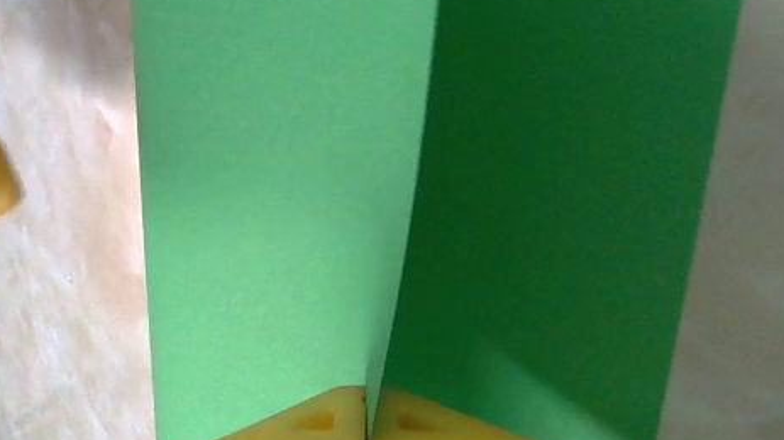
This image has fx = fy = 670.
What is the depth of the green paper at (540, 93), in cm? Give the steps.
Actual span ≈ 3.6 cm
Opposite edges: (432, 73), (713, 127)
Span in the image = √((713 - 432)² + (127 - 73)²) = 286 px
Distance from the camera = focal length · actual span / span in the image = 670 · 3.6 / 286 = 8.4 cm
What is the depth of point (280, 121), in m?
0.113
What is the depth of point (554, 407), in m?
0.096
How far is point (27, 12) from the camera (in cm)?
23.1
